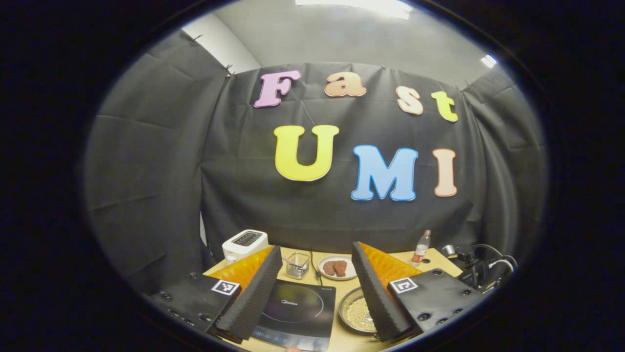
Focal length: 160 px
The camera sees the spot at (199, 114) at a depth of 28.8 inches.
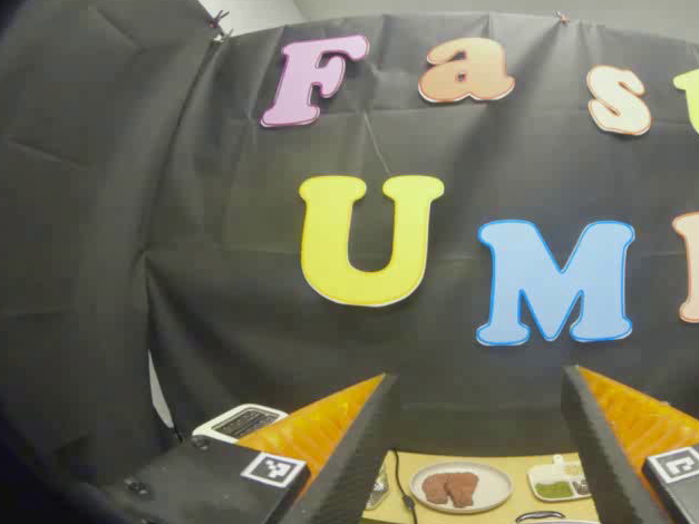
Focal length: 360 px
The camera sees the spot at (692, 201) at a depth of 21.8 inches.
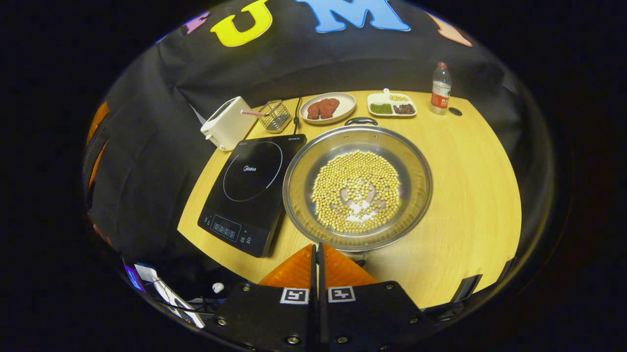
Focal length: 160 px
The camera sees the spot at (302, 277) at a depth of 3.4 inches.
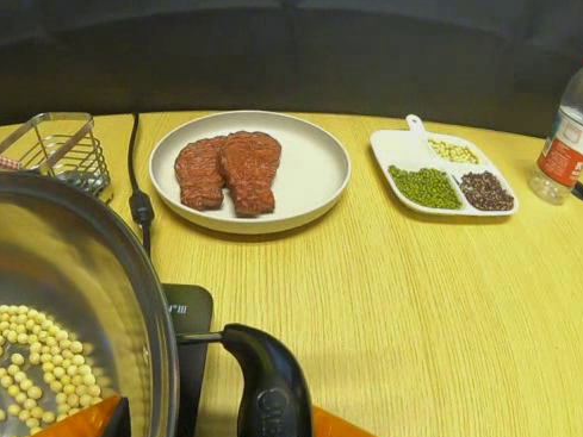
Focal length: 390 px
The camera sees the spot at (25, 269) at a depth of 6.5 inches.
